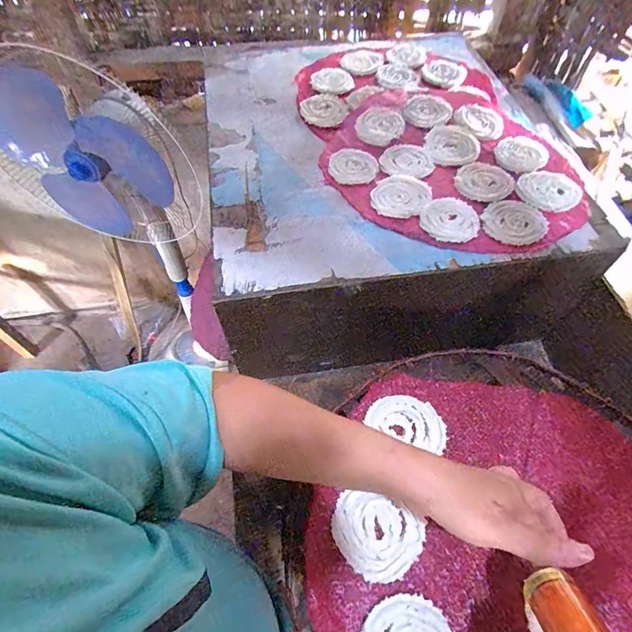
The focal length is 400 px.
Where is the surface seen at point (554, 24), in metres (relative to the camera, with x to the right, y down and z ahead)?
(0.519, -0.635, 0.876)

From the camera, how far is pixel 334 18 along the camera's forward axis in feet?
3.12

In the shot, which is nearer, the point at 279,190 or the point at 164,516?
the point at 164,516

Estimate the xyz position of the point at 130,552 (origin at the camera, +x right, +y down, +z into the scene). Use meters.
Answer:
(-0.098, 0.125, 0.212)

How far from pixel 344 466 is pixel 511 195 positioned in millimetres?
448

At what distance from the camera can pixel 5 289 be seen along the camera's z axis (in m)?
1.41

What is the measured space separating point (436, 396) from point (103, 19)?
1.03 metres

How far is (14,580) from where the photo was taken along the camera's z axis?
166 mm

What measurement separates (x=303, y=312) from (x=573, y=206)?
0.39 meters

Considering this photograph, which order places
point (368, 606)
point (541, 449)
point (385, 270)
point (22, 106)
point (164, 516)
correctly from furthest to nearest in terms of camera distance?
1. point (22, 106)
2. point (385, 270)
3. point (541, 449)
4. point (368, 606)
5. point (164, 516)

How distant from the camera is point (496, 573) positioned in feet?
1.14

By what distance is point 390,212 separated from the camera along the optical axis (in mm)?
533

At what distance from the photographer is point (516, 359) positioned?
453 mm

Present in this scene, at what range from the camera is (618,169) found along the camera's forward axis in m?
0.79

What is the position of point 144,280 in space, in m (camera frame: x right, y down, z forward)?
(-0.647, -0.132, 1.515)

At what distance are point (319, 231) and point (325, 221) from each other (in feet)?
0.07

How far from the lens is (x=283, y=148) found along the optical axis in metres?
0.61

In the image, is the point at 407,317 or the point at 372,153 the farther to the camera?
the point at 372,153

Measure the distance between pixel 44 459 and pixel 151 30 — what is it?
1.12m

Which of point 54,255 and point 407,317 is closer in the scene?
point 407,317

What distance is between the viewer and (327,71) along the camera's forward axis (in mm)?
712

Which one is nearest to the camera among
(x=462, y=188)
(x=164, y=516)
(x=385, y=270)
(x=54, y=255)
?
(x=164, y=516)

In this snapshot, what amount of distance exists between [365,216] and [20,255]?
1280 millimetres
